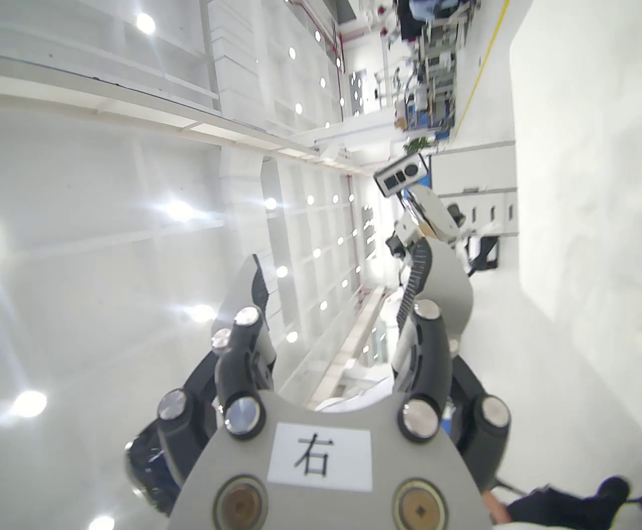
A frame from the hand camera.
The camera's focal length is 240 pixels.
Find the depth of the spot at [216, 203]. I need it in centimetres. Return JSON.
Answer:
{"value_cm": 325.5}
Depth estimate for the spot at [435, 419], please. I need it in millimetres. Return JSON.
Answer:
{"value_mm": 54}
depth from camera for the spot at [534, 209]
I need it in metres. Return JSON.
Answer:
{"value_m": 0.478}
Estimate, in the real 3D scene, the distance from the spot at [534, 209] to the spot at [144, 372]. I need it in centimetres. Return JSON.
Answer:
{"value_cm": 332.6}
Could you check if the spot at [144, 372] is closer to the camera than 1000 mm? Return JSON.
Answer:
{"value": false}
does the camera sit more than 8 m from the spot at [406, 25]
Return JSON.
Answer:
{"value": false}
